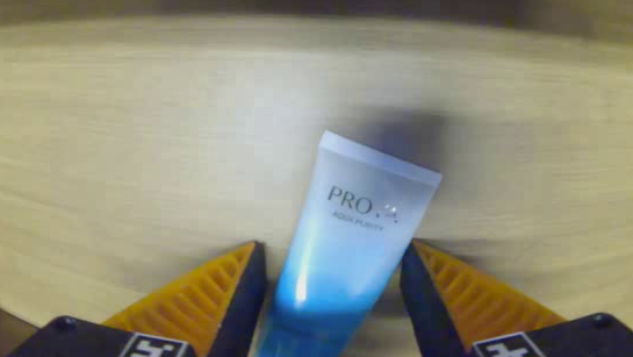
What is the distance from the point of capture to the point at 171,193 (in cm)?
14.8

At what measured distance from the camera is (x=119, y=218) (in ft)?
0.500

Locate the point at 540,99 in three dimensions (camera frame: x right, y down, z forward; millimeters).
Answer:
(96, -34, 136)

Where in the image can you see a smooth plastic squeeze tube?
(333, 262)

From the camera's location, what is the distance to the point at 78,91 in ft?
0.458

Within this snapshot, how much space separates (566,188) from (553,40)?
78 mm

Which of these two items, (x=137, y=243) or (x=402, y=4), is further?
(x=137, y=243)

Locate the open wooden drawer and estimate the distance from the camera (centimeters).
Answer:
(329,62), 13.6 centimeters

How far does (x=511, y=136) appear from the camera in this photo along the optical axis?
139 millimetres

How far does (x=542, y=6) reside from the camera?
0.127 m

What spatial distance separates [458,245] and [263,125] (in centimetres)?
9.9

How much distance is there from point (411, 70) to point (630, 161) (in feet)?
0.426

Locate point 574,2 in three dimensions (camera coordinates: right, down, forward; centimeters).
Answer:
(12.3, -8.8, 12.6)

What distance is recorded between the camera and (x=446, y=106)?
0.138 m

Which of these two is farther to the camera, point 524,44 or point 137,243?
point 137,243

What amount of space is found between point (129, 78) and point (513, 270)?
0.194 meters

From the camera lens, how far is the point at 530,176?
14.2 centimetres

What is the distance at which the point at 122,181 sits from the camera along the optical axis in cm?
14.8
